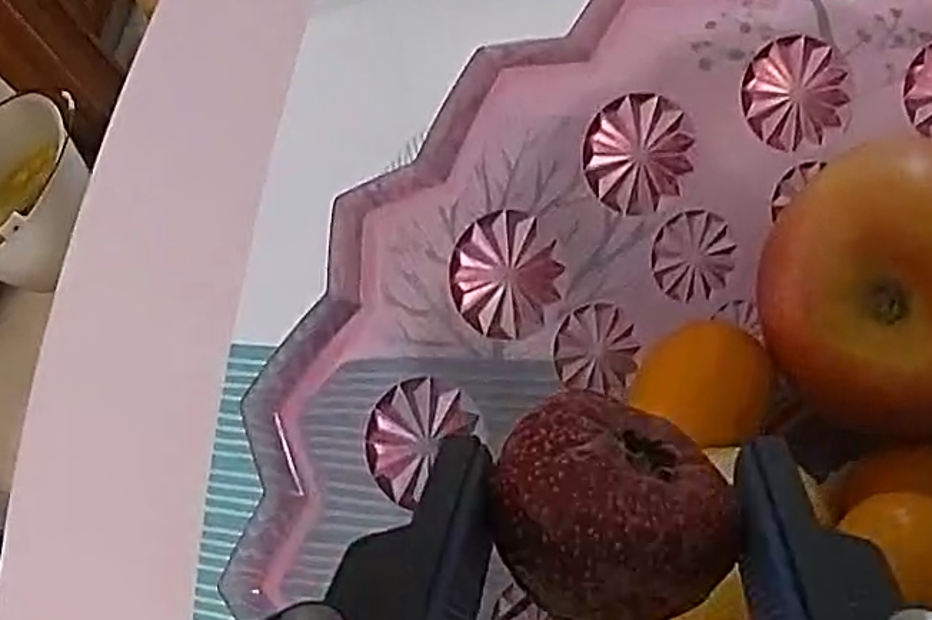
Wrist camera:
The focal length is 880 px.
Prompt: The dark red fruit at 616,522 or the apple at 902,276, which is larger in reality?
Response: the apple

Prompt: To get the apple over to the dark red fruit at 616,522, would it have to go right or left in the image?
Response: left

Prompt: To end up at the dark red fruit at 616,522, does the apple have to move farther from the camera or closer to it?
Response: closer

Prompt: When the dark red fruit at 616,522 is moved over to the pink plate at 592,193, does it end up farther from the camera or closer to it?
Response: farther

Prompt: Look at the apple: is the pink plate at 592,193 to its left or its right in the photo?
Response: left

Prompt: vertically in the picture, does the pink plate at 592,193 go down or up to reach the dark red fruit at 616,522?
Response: down

